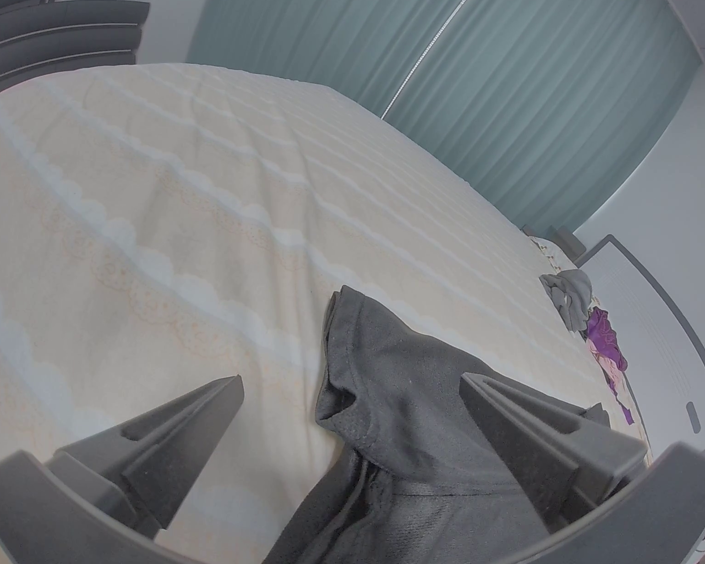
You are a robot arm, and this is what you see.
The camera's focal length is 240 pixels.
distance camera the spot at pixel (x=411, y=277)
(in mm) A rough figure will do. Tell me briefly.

Maybe 234 millimetres.

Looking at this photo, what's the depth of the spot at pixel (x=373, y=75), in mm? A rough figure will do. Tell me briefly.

The spot at pixel (x=373, y=75) sits about 1104 millimetres away.

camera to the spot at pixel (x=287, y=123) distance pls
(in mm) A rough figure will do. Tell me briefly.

About 321 millimetres from the camera.

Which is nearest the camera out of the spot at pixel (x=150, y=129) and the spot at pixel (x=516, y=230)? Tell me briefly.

The spot at pixel (x=150, y=129) sits closer.

